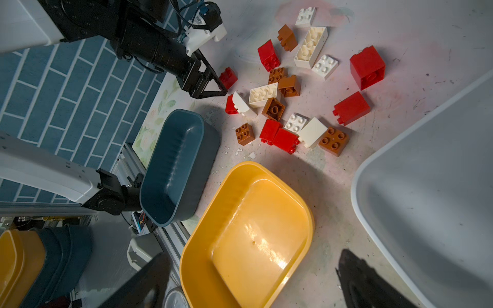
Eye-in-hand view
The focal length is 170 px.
Measured across, the cream-white oblong lego at pixel column 317, row 34 comes to 3.6 cm.
The distance separating the brown brick at pixel column 274, row 108 and the cream-white oblong lego at pixel column 317, row 34 is roughly 14.4 cm.
The depth of the yellow tray at pixel column 247, row 246 is 32.0 cm.
The distance of the small white lego at pixel column 327, row 64 from the yellow tray at pixel column 247, row 246 is about 33.8 cm.
